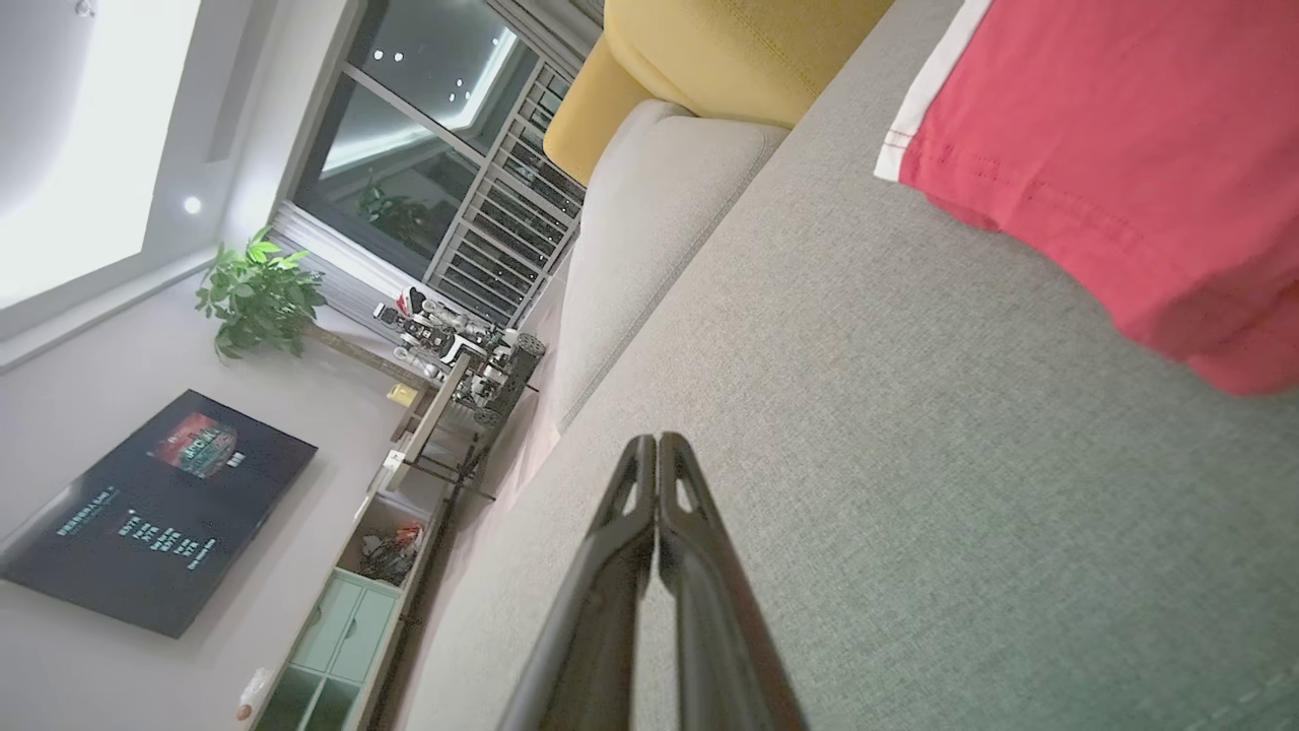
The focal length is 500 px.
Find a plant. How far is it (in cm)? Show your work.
Position in the image: (259, 293)
Endpoints: (237, 250), (286, 350)
Span in the image = √((286 - 237)² + (350 - 250)²) = 111 px
Actual span ≈ 70.0 cm
Depth = focal length × actual span / span in the image = 500 × 70.0 / 111 = 315.3 cm
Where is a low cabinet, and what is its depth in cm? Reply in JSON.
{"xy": [334, 628], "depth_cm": 209.8}
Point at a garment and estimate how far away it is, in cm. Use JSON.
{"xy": [1116, 153], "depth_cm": 12.7}
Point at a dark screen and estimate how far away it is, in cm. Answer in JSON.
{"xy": [153, 509], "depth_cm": 224.3}
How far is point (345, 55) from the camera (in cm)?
340.5
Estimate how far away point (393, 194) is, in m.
3.96
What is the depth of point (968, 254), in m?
0.20
